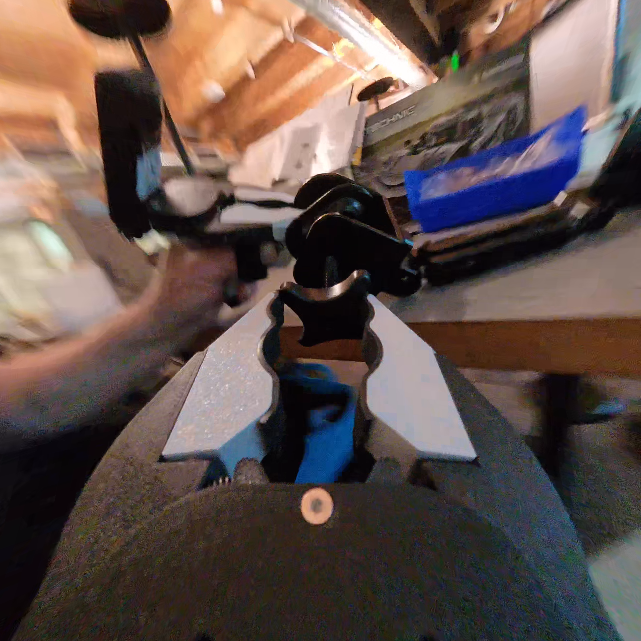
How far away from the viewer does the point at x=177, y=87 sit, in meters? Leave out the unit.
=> 4.197
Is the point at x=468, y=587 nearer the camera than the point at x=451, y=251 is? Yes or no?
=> yes
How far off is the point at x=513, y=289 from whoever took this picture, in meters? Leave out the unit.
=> 0.169
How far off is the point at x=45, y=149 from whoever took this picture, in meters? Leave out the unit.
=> 3.712
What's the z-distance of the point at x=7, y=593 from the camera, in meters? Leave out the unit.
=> 0.188
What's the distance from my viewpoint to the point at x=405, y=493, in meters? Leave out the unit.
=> 0.051
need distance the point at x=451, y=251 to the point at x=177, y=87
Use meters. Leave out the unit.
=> 5.855
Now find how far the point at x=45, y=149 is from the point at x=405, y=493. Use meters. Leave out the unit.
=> 5.798
